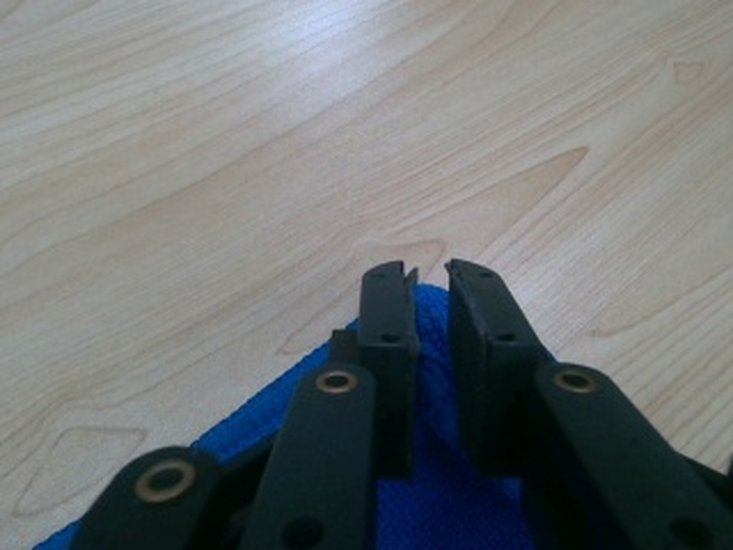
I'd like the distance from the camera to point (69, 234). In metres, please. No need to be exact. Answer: Approximately 0.15 meters.
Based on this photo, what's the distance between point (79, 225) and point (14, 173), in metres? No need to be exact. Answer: Approximately 0.03 meters.
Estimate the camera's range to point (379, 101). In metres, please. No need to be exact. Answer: Approximately 0.18 meters.
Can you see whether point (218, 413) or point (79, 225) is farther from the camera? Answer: Point (79, 225).
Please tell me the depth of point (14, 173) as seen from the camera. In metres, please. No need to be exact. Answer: Approximately 0.16 meters.
